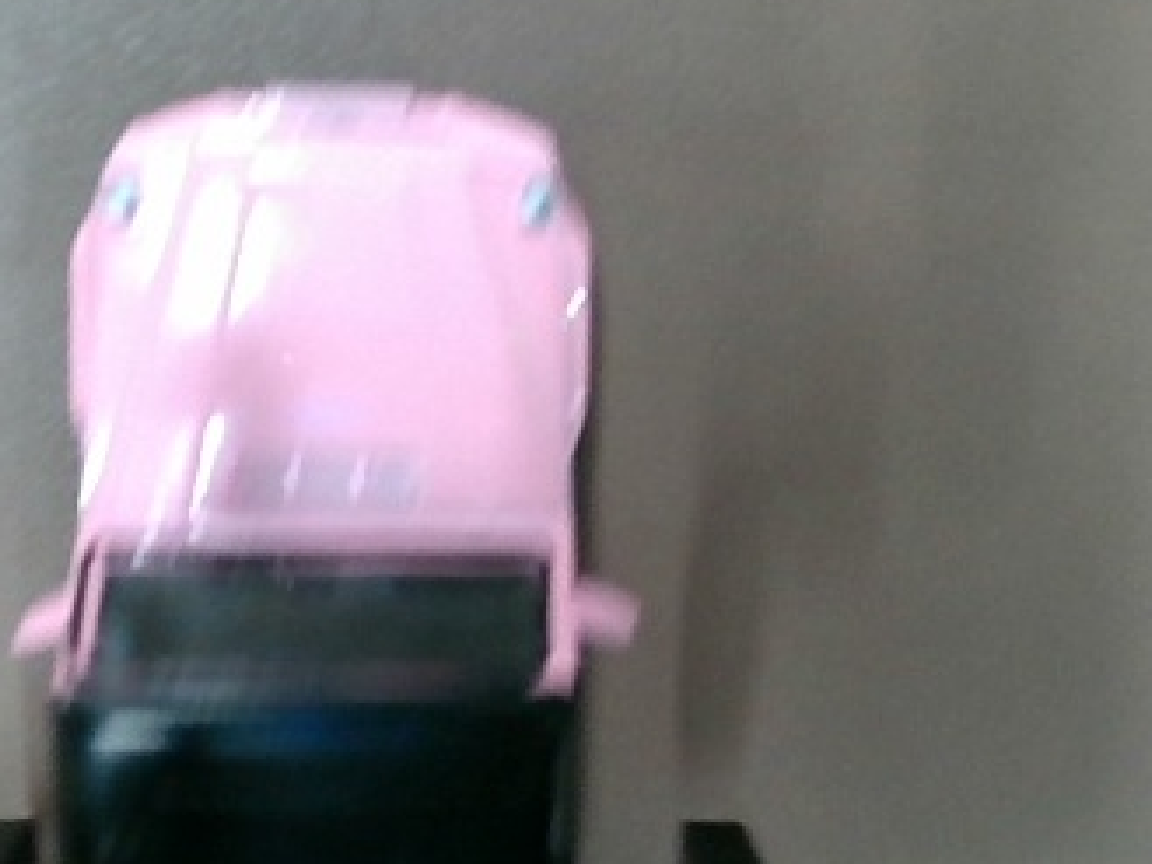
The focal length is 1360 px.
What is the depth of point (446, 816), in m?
0.13
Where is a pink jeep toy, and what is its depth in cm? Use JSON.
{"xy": [320, 620], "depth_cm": 13.2}
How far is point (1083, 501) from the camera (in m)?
0.17
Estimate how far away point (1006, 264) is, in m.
0.16
